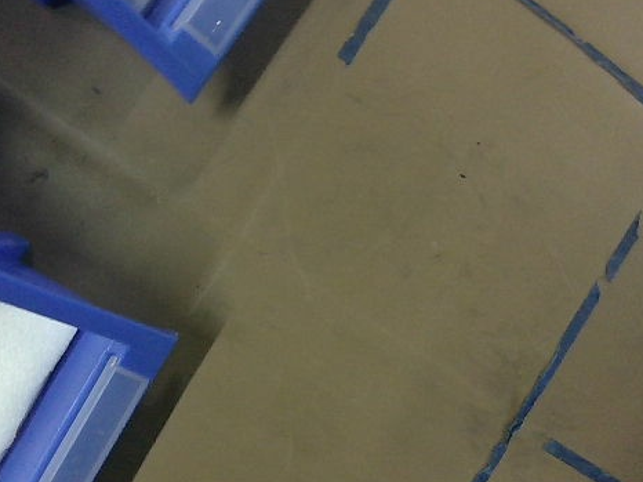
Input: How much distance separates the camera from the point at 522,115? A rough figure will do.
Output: Around 44 centimeters.
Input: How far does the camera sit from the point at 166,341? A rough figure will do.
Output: Around 34 centimeters.
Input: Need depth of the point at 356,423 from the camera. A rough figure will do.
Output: Around 42 centimeters.
